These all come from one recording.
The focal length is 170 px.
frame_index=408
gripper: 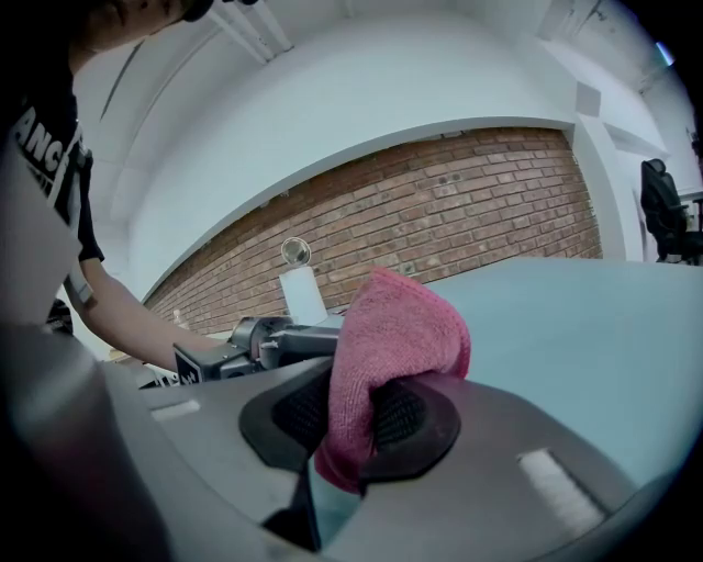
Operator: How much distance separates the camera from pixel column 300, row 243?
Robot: Roughly 65.1cm.
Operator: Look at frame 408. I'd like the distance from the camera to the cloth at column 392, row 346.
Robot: 8.3cm, roughly.
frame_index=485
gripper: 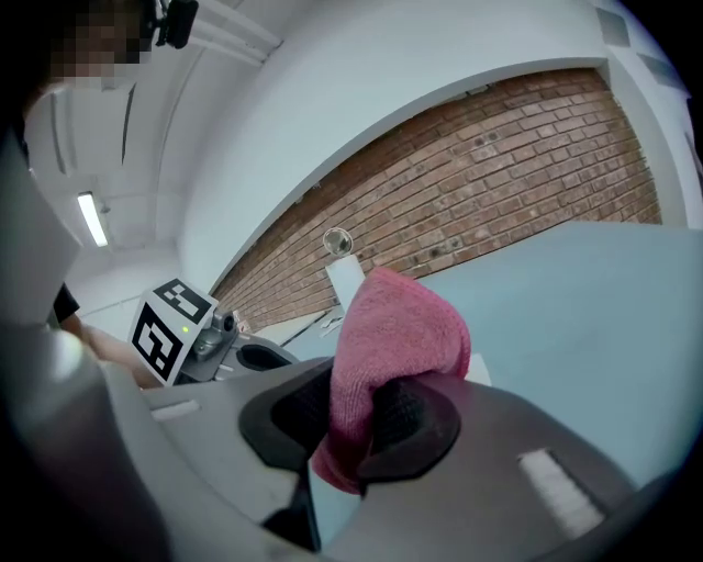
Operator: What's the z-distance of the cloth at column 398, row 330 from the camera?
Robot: I'd estimate 8.6cm.
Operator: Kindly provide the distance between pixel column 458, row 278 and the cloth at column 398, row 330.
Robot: Estimated: 51.0cm.
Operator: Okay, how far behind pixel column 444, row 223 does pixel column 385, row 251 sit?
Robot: That's about 14.5cm.
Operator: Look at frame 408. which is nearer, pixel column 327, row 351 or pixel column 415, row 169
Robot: Pixel column 327, row 351 is closer.
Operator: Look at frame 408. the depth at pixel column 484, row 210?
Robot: Approximately 61.8cm.
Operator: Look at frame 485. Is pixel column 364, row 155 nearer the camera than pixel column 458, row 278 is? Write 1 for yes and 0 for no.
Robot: 0
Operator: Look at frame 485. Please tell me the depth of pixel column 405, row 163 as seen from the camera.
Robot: It's about 62.1cm away.
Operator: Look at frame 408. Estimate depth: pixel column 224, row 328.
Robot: I'd estimate 102.5cm.
